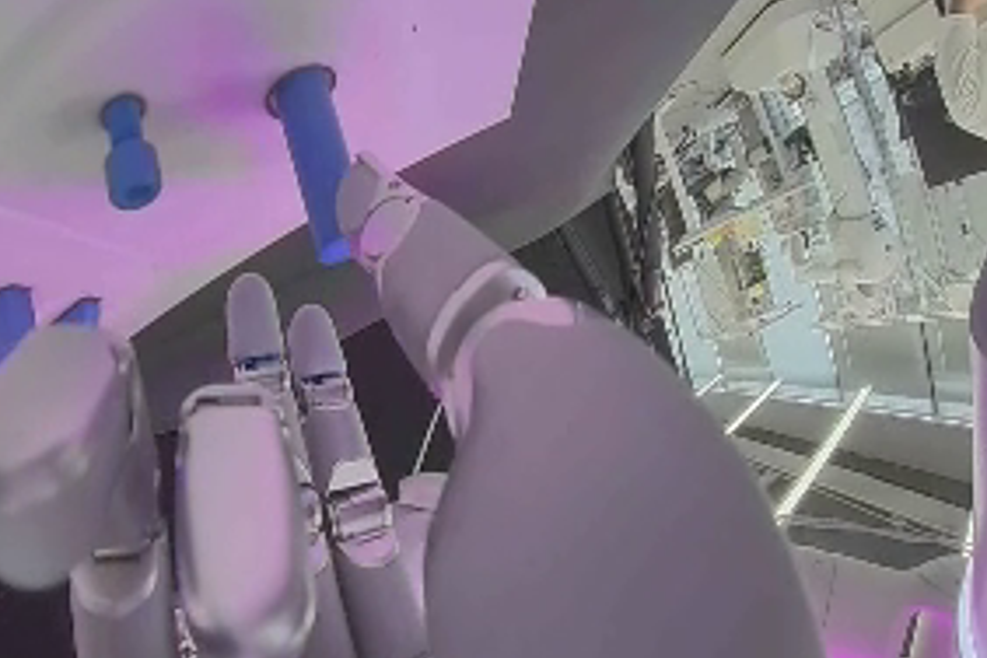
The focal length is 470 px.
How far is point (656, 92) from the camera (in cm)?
28.9
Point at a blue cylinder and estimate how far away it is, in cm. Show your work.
Position in the image: (306, 113)
Edges: (298, 72), (331, 265)
Span in pixels = √((331 − 298)² + (265 − 72)²) = 196 px
Real span ≈ 4.8 cm
Depth = focal length × real span ÷ span in pixels = 470 × 4.8 ÷ 196 = 11.5 cm
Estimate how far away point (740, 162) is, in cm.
299.2
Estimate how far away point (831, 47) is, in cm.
164.2
